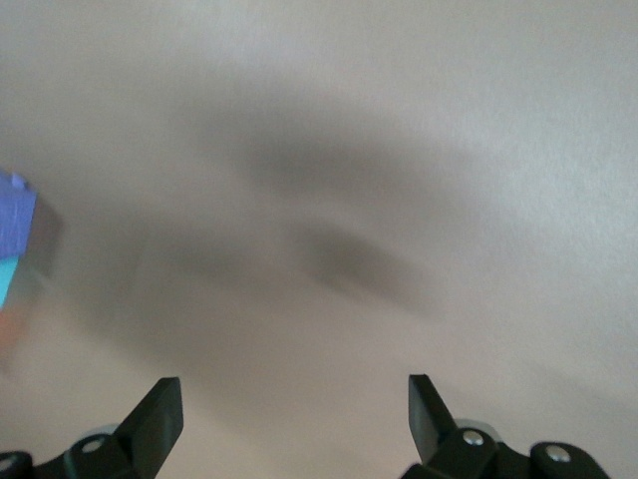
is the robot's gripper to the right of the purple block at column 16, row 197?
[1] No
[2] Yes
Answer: 2
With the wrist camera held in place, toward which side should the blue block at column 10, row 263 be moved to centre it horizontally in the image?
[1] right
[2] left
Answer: 1
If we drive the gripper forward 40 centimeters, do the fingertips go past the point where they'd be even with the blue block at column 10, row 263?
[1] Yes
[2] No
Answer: 1
